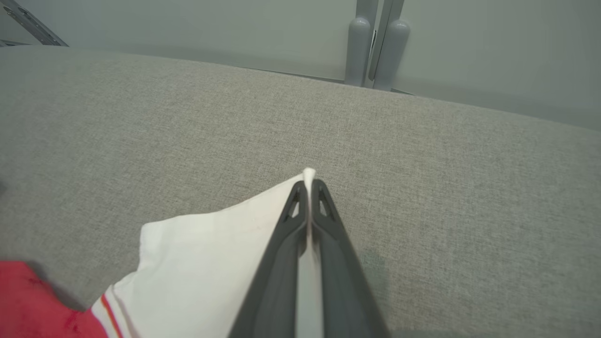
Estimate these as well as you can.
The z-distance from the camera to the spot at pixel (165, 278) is 142 mm.
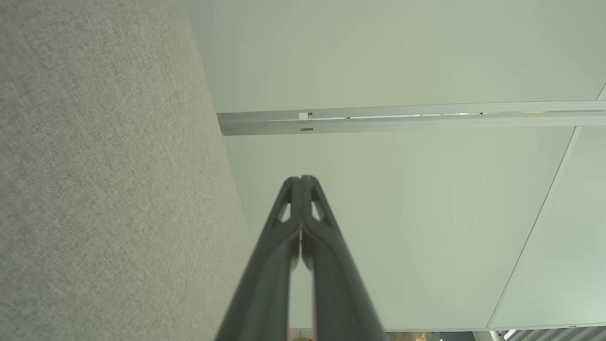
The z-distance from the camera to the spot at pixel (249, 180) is 863 mm.
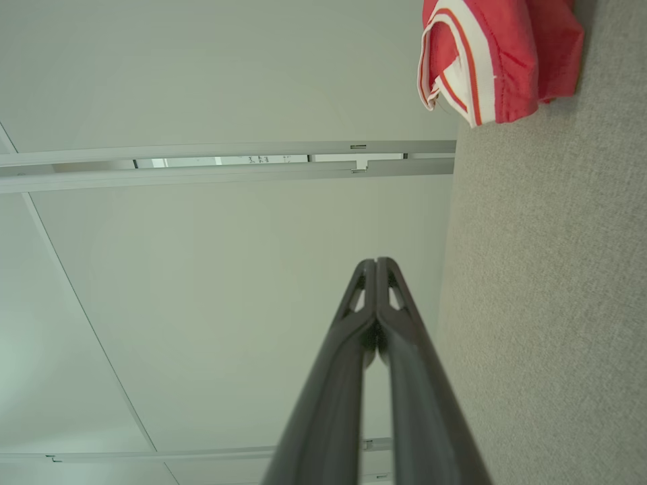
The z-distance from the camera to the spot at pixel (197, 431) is 1088 mm.
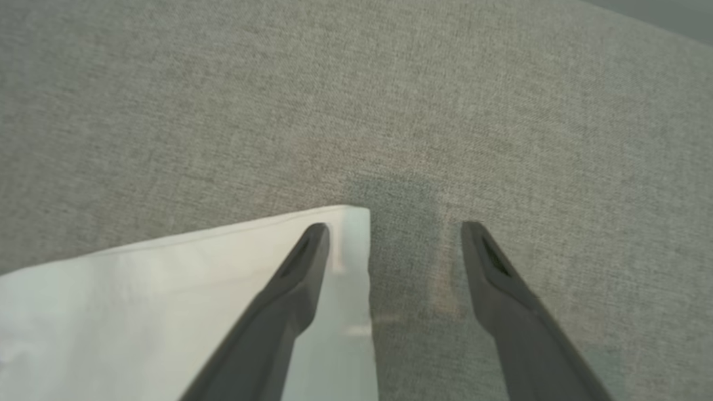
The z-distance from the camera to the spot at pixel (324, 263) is 102 mm.
